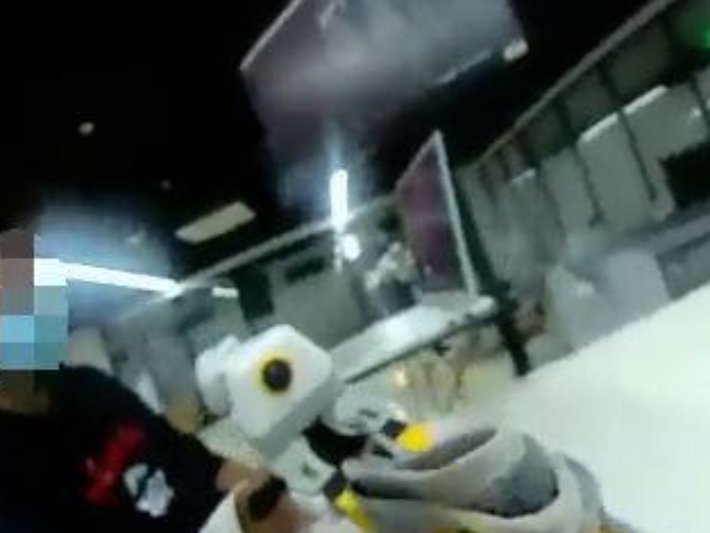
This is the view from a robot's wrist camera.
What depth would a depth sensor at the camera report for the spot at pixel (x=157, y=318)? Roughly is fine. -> 5.2 m
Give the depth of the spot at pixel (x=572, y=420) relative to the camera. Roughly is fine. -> 0.4 m
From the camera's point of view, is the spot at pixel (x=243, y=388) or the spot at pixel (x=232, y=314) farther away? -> the spot at pixel (x=232, y=314)
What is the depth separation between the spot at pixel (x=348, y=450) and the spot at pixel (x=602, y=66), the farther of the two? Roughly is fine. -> 3.5 m
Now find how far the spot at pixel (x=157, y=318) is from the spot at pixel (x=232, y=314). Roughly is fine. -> 1.0 m
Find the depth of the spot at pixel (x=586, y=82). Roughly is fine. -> 4.1 m
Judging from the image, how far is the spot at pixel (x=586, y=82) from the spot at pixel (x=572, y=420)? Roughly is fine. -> 4.6 m
